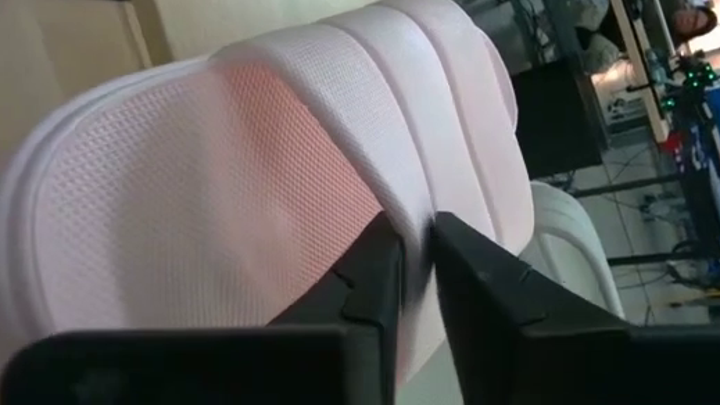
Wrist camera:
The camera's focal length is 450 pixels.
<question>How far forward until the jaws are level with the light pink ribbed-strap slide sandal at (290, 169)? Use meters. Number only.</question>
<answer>0.012</answer>
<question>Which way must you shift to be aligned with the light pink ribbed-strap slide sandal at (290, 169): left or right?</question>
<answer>left</answer>
